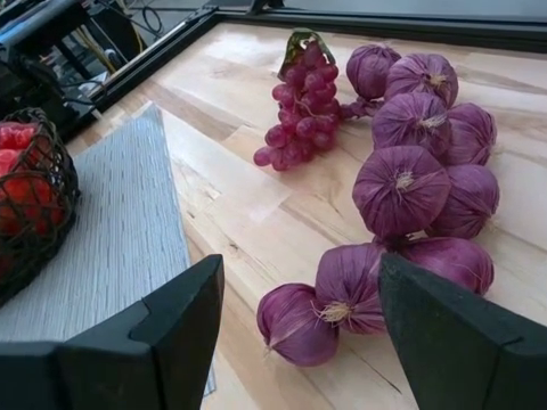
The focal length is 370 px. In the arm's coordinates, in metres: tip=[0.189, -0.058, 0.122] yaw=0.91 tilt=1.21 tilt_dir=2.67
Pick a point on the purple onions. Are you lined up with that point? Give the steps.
Purple onions: pixel (407, 187)
Where the gripper would land if lowered straight down: (401, 406)
Offset right in the image ≈ 0.039 m
Offset up in the image ≈ 0.080 m
Image right, in the arm's axes = (cos(yaw), sin(yaw)) = (cos(0.91), sin(0.91)) = (0.614, 0.790)
Image up, in the arm's axes = (-sin(yaw), cos(yaw)) = (-0.790, 0.614)
Move = offset right * image right + offset up * image up = 0.039 * (0.614, 0.790) + 0.080 * (-0.790, 0.614) = (-0.039, 0.080) m
Goal = tip + move = (0.189, -0.058) + (-0.039, 0.080) = (0.150, 0.022) m
Length of the move = sqrt((-0.039)^2 + 0.080^2) = 0.089 m
Lined up (within 0.02 m)? 0.089 >= 0.02, so no
